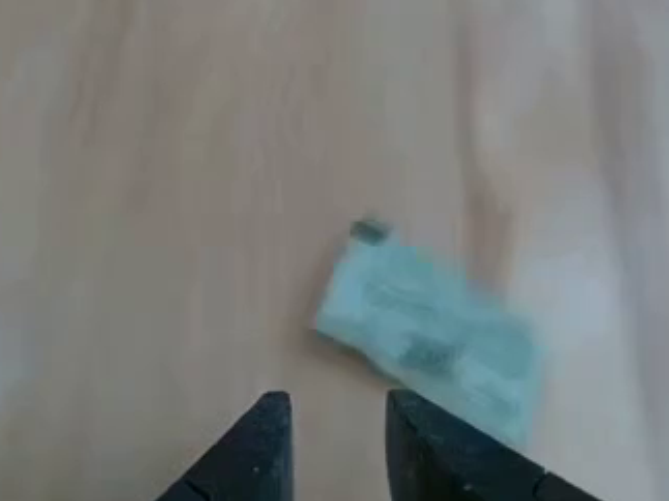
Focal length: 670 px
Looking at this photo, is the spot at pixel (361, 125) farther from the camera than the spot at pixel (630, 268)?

No

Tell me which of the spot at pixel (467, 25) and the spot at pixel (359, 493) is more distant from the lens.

The spot at pixel (467, 25)

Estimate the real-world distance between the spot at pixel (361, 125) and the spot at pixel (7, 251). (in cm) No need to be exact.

9 cm

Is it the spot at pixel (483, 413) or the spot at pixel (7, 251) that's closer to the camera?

The spot at pixel (7, 251)

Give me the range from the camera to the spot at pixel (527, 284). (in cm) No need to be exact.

17 cm

